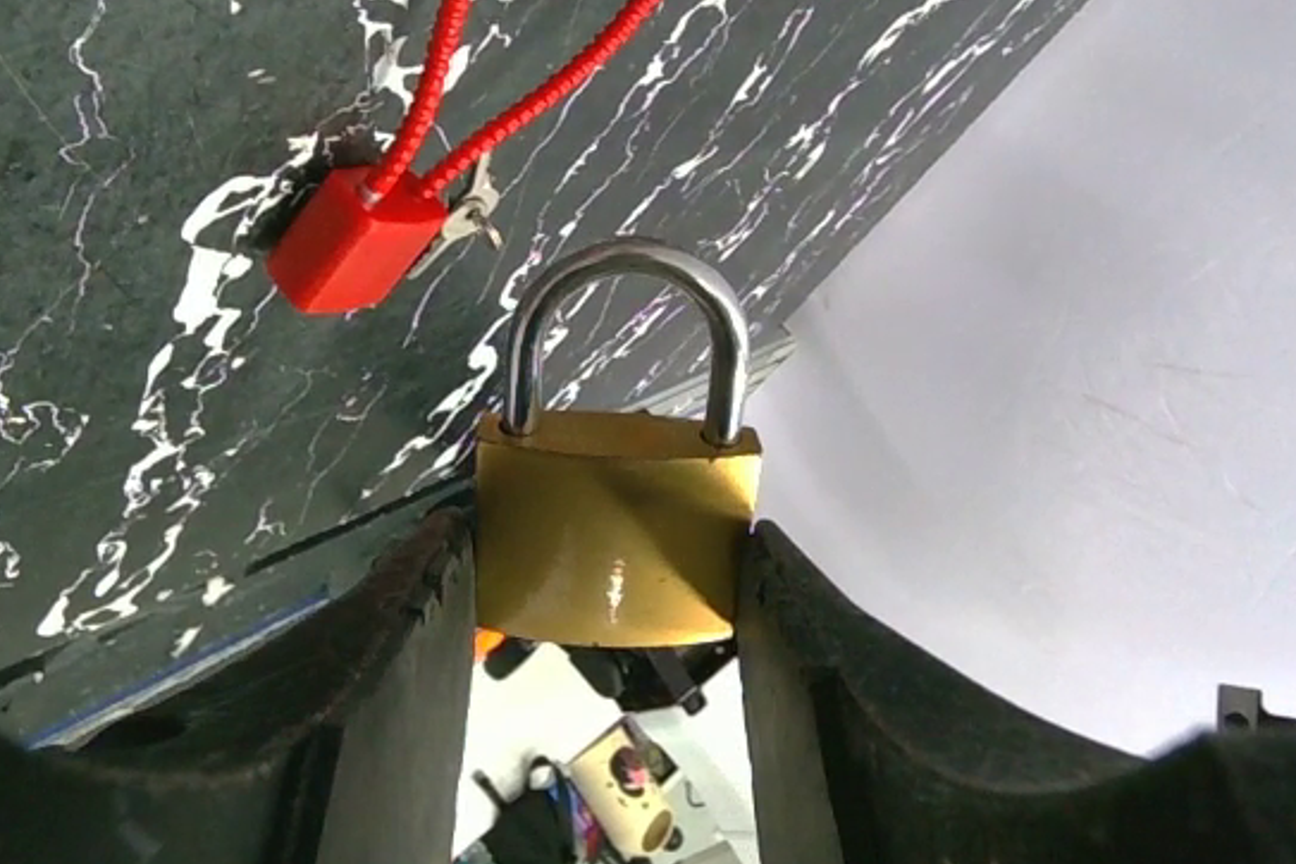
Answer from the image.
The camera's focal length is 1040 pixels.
**How wide is the small boxy brass padlock at <614, 492> where the fingers would close on it? Report lengths in centimeters.**
About 3.7 cm.

**How long do you think the small boxy brass padlock at <614, 492> is? Report lengths in centimeters.**
About 5.3 cm.

**Estimate depth: the small boxy brass padlock at <614, 492>. Report lengths in centimeters.**
About 13.1 cm.

